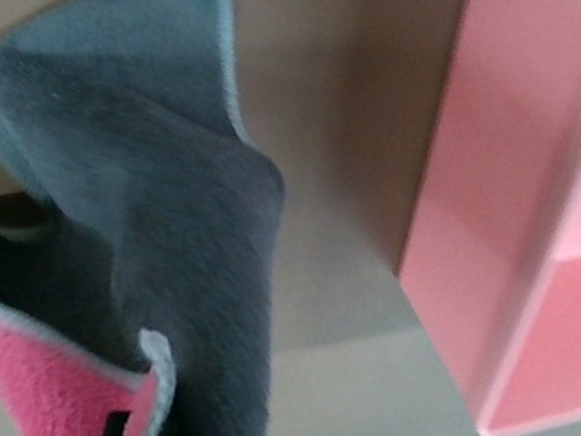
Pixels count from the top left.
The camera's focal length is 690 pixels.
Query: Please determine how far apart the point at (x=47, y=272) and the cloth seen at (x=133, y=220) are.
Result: approx. 4.9 in
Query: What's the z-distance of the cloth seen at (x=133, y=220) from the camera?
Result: approx. 7.1 in
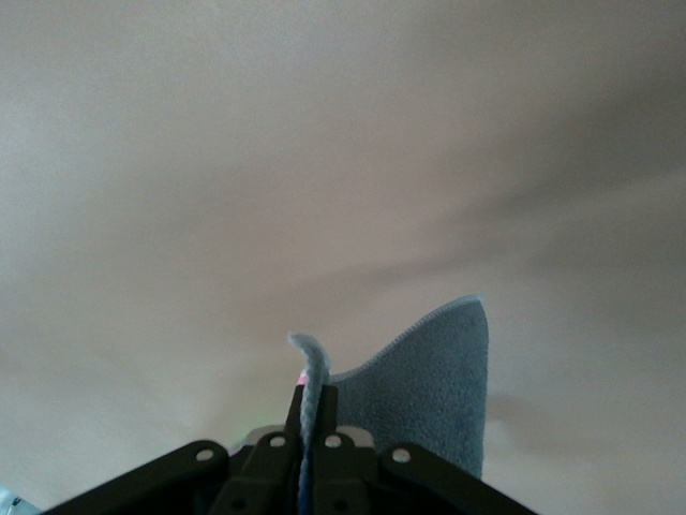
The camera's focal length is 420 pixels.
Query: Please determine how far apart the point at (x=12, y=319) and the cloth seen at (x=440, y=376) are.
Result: approx. 24.8 in
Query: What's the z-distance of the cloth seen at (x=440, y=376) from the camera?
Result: approx. 6.8 in
